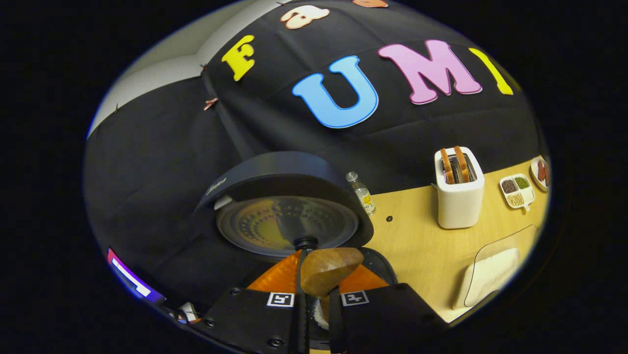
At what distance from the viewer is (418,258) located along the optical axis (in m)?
0.29

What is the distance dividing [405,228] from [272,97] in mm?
752

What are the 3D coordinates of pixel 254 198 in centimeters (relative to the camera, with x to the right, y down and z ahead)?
(-5.3, 1.7, 13.0)

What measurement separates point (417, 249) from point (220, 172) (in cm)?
92.8

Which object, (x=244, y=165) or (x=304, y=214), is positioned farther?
(x=304, y=214)

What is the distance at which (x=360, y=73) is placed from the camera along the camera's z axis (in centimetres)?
42.1

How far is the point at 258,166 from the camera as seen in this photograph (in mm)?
127

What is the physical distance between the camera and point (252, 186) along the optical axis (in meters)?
0.12

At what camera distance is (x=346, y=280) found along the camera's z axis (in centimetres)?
8.1

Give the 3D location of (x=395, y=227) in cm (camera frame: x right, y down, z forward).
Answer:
(25.2, 16.7, 43.1)

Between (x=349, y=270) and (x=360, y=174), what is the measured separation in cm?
63.2

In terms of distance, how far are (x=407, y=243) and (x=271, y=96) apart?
2.578 feet

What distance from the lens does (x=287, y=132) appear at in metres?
0.64

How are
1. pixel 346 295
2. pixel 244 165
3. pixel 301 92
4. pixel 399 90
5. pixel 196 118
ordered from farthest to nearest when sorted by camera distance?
pixel 196 118 > pixel 301 92 > pixel 399 90 > pixel 244 165 > pixel 346 295

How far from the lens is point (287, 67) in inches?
19.02

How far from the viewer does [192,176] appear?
74.7cm

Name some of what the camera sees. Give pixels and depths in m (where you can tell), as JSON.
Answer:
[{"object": "white toaster", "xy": [458, 192]}, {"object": "small bottle", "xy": [363, 193], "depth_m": 0.524}, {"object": "wooden table", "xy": [422, 246], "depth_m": 0.313}, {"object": "sectioned snack tray", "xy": [516, 191]}, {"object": "lid", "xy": [289, 219], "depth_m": 0.184}]

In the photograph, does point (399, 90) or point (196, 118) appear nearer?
point (399, 90)
